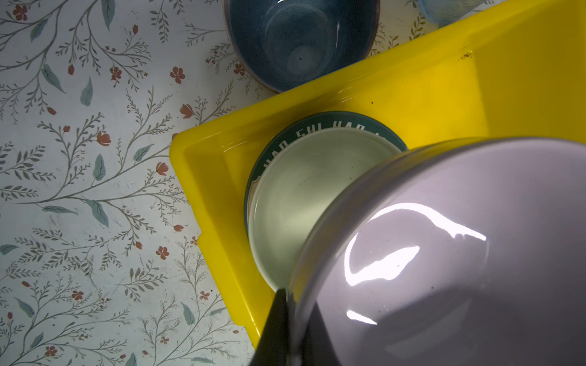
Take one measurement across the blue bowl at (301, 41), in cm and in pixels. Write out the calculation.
Actual size ~ 12.9 cm
Edges: (233, 46), (371, 46)
Apparent size = 371 - 233 = 138 px
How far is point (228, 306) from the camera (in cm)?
18.8
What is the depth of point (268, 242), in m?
0.187
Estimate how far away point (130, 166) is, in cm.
25.8
